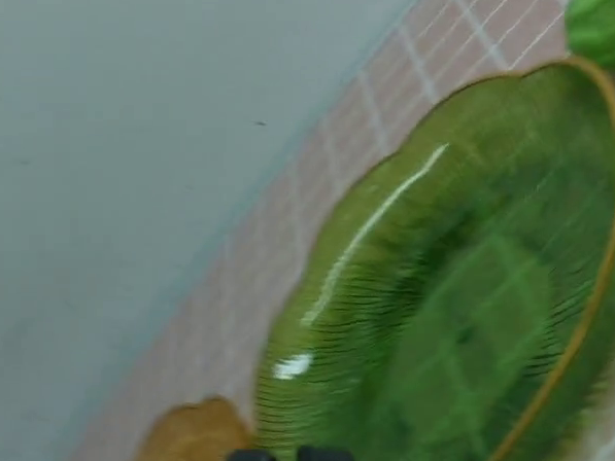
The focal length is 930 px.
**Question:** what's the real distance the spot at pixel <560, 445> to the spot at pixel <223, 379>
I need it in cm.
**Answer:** 36.0cm

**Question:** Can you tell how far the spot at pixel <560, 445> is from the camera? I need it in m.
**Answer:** 0.339m

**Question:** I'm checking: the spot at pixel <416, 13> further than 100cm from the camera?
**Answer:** no

